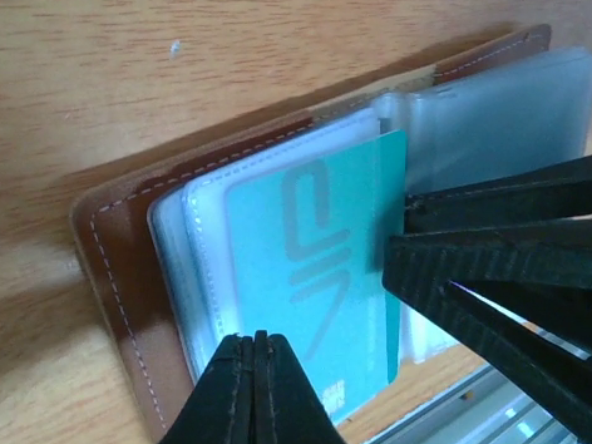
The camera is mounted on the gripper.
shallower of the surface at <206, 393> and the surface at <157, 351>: the surface at <206, 393>
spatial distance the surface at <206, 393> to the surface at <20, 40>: 63 mm
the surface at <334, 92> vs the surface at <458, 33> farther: the surface at <458, 33>
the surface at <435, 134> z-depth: 137 mm
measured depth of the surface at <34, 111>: 79 mm
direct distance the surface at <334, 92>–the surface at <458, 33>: 50 mm
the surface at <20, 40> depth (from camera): 74 mm
